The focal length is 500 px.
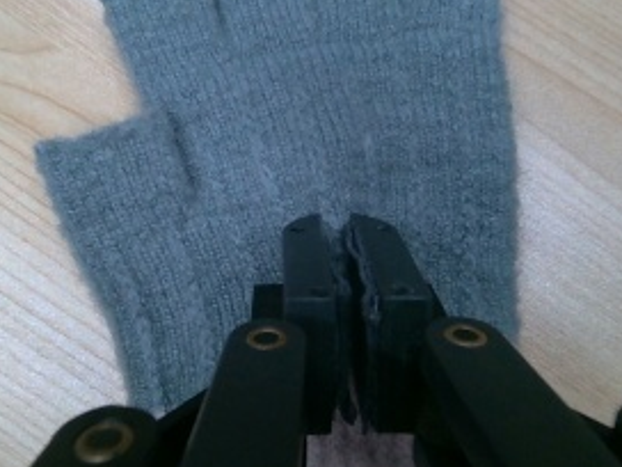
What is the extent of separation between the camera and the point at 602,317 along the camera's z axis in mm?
121

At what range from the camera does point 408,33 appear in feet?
0.352

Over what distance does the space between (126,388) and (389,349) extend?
0.058m

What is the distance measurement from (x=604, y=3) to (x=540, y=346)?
0.295 ft

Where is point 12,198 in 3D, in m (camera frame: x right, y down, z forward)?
(-0.074, -0.009, 0.120)

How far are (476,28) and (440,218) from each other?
0.043 meters

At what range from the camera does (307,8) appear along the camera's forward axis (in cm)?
10.9

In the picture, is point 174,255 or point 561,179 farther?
point 561,179

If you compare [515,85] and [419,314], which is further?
[515,85]

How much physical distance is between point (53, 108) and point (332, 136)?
0.243 ft

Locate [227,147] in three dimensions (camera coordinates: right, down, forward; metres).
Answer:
(-0.017, -0.018, 0.102)

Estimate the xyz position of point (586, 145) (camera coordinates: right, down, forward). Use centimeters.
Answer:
(6.9, -2.2, 12.5)

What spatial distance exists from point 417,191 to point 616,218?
5.8 cm

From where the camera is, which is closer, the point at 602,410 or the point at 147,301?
the point at 147,301

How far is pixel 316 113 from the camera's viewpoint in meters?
0.103

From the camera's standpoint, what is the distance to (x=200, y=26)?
10.8cm

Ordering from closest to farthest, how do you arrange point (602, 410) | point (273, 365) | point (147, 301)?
1. point (273, 365)
2. point (147, 301)
3. point (602, 410)

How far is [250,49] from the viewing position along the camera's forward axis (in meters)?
0.106

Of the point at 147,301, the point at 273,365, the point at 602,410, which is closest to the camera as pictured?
the point at 273,365

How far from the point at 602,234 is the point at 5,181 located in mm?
148

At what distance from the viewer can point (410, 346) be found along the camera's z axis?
74mm

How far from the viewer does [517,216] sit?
115 mm

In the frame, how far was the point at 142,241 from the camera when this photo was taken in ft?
0.319
